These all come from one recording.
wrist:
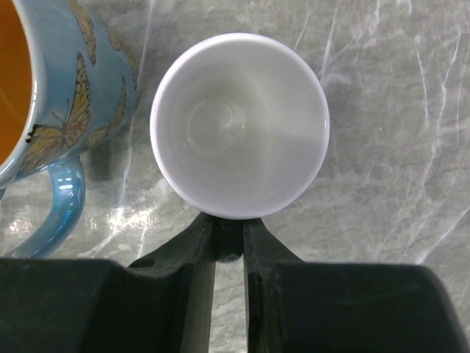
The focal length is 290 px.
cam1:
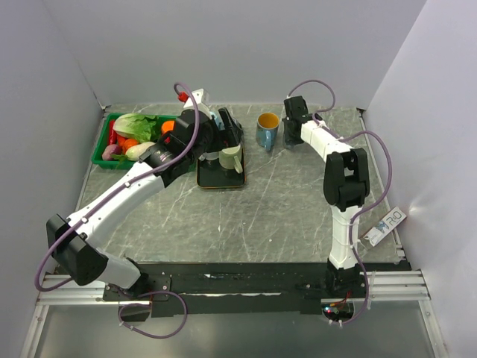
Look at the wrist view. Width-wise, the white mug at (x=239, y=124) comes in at 2.5 in.
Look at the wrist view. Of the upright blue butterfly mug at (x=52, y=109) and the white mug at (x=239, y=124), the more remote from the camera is the white mug.
